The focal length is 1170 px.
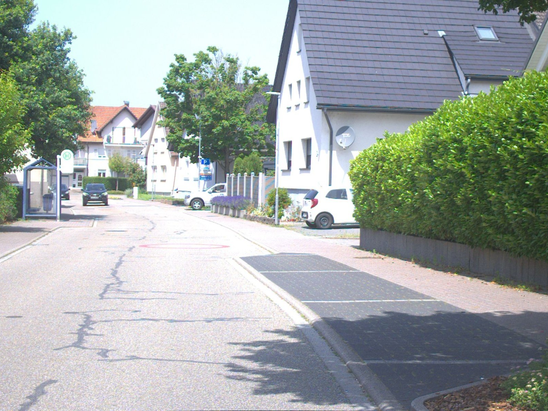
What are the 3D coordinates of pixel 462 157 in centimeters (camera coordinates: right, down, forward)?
(314, -80, 1956)

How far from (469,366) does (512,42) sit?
3856 centimetres

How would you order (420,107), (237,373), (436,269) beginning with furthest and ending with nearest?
1. (420,107)
2. (436,269)
3. (237,373)

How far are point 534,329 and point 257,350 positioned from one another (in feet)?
10.8

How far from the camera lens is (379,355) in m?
10.7

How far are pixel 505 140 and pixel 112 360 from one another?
29.7 feet

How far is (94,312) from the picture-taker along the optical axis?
14.6 meters

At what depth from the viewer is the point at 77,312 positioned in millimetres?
14730

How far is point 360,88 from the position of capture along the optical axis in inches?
1730

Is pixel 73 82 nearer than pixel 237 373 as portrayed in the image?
No

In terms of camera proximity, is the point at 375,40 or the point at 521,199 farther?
the point at 375,40

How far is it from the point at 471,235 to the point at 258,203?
3382cm

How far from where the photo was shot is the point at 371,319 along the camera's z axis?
45.1 ft

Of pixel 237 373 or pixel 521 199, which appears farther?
pixel 521 199

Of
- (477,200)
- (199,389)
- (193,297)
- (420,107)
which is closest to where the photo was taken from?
(199,389)

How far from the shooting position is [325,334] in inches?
495

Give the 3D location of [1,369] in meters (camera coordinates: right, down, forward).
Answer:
(-2.33, 1.39, 10.00)

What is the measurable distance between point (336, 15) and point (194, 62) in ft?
110

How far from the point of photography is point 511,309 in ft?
48.7

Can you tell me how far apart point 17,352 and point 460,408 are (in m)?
4.91

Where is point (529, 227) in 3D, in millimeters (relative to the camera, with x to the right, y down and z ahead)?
(3800, 331, 17494)

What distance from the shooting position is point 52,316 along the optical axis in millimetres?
14119

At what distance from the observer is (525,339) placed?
39.1ft
